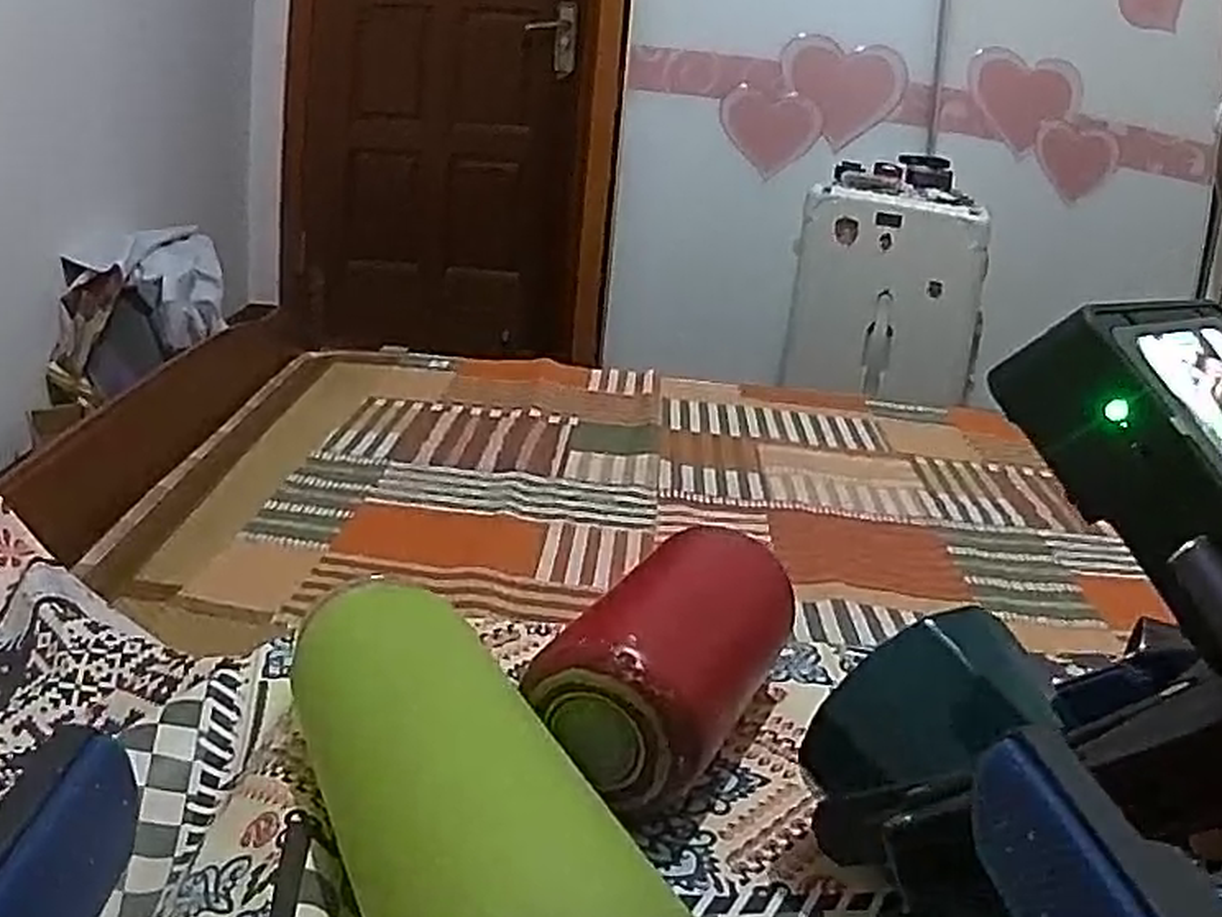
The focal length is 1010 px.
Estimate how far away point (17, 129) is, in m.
1.560
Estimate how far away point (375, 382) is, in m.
1.343
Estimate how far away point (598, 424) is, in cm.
123.7
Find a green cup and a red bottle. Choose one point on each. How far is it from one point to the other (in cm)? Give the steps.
Green cup: at (491, 868), depth ≈ 18.4 cm
Red bottle: at (672, 687), depth ≈ 27.7 cm
Difference in the image plane ≈ 4.7 cm
Depth difference = 27.7 - 18.4 = 9.3 cm
Straight-line distance = √(difference in the image plane² + depth difference²) = √(4.7² + 9.3²) = 10.4 cm
